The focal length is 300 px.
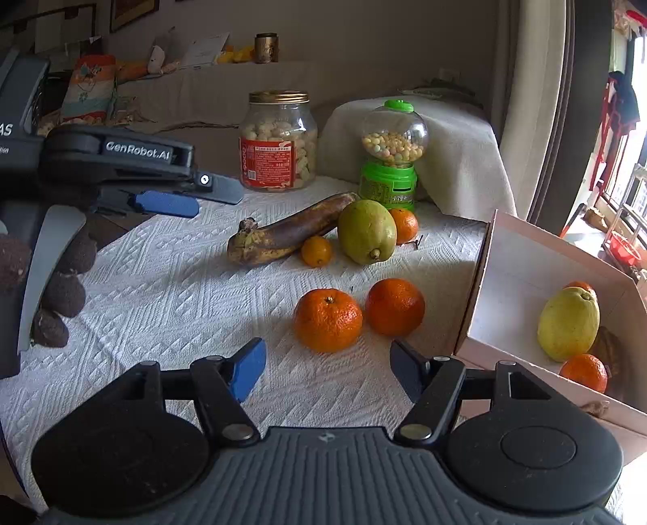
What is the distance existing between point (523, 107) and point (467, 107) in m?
0.246

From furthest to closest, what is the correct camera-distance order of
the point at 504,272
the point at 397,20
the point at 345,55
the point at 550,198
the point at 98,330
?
the point at 345,55, the point at 397,20, the point at 550,198, the point at 504,272, the point at 98,330

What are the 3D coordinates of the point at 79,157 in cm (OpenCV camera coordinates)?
(-10.8, -5.0, 9.2)

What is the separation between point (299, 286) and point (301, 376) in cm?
9.4

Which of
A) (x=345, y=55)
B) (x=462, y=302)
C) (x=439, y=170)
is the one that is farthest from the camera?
(x=345, y=55)

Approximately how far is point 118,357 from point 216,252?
152mm

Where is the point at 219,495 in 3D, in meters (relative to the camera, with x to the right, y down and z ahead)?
(-0.018, 0.037, 0.038)

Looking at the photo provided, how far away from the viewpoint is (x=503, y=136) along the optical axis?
456 mm

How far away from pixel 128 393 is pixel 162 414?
2.0cm

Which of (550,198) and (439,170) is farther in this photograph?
(550,198)

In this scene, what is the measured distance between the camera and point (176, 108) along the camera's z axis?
4.064ft

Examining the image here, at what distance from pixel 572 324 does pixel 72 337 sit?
0.428m

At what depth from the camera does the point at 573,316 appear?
183 mm

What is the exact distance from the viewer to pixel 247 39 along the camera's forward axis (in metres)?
1.134

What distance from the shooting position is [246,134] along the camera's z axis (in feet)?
1.283

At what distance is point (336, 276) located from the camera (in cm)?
28.5

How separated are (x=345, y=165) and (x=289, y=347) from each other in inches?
12.82

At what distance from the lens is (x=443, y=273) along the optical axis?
0.979ft

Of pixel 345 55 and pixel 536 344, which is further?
pixel 345 55

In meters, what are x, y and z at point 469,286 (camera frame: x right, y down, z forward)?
(0.146, 0.016, 0.284)

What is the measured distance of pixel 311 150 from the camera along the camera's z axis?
420 mm

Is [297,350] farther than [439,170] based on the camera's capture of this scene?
No

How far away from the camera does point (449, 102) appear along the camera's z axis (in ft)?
2.010
